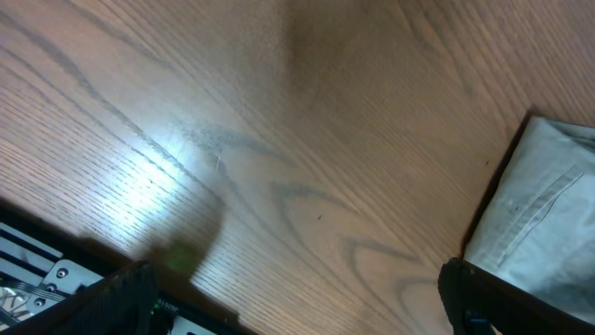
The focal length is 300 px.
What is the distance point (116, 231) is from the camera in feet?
1.038

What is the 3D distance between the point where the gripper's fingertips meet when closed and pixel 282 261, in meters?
0.273

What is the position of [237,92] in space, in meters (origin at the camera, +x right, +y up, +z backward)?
(-0.061, 0.075, -0.298)

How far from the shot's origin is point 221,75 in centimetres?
29.2

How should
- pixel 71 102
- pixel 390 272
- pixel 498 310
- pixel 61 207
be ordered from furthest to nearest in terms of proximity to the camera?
pixel 390 272 → pixel 61 207 → pixel 71 102 → pixel 498 310

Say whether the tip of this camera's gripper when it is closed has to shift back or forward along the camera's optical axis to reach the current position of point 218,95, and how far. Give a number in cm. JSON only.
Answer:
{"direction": "forward", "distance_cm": 20.1}

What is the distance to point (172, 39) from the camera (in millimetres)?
277

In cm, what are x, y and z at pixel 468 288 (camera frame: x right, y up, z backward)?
(4.5, -3.2, -7.9)

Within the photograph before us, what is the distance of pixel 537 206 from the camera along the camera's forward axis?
0.332 meters

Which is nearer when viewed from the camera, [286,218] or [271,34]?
[271,34]

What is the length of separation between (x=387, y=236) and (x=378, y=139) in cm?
12.3

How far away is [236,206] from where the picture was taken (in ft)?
1.082

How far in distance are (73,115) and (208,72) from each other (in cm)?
13.2

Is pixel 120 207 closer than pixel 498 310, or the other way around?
pixel 498 310

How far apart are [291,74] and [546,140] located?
29.1 centimetres

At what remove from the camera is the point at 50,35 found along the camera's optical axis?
0.262 metres

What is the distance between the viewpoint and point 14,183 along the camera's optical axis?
0.289 meters

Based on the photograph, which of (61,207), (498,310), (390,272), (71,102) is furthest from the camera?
(390,272)

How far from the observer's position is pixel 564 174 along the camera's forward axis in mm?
319

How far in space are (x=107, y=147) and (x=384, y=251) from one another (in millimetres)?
330

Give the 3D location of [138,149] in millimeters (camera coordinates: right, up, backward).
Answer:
(-159, 19, -298)

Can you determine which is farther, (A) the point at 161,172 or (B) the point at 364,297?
(B) the point at 364,297

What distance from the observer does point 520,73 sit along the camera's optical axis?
34.1cm

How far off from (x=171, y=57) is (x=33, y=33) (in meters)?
0.114

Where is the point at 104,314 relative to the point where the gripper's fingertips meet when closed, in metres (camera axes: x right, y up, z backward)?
(-0.046, -0.001, 0.024)

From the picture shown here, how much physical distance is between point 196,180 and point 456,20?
0.318 m

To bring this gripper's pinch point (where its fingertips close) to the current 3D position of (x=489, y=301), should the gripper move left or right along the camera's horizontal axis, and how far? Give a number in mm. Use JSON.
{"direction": "right", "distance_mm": 46}
